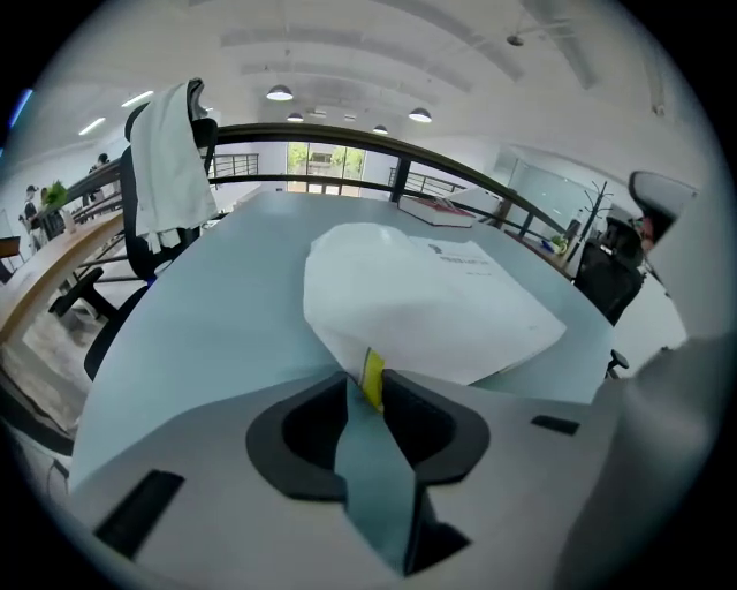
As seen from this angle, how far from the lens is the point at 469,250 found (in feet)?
1.06

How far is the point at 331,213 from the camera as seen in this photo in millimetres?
407

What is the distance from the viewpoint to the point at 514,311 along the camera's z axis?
7.51 inches

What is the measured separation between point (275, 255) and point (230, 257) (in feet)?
0.22

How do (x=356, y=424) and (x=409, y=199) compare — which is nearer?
(x=356, y=424)

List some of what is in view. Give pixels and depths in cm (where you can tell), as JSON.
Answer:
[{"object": "book", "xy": [426, 300], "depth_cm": 17.8}, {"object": "cover", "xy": [372, 378]}]

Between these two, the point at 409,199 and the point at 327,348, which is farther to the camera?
the point at 409,199

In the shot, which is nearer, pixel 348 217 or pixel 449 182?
pixel 348 217

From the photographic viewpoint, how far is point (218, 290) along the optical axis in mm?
156

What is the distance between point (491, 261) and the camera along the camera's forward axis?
30.6cm

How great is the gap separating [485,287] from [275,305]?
10.62 inches

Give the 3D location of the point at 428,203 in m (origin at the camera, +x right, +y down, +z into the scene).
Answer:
(0.202, -0.283, 0.516)

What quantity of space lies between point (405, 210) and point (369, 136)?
0.42 meters

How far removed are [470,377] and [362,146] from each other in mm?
878

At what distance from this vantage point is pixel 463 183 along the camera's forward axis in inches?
150.78

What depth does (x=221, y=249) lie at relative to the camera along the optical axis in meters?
0.22

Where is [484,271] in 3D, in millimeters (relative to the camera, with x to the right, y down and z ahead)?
(202, -32, 265)

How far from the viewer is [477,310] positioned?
0.18 meters
